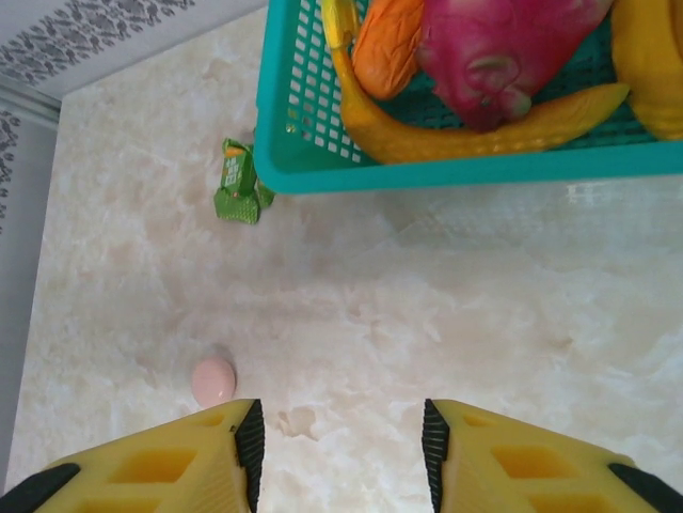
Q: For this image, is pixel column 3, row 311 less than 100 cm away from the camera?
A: yes
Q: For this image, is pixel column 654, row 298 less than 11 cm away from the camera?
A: no
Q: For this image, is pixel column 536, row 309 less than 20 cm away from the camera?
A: no
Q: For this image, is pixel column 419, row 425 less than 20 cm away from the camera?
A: no
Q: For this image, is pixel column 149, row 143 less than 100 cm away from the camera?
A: yes
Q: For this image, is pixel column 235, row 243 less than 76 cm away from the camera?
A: yes
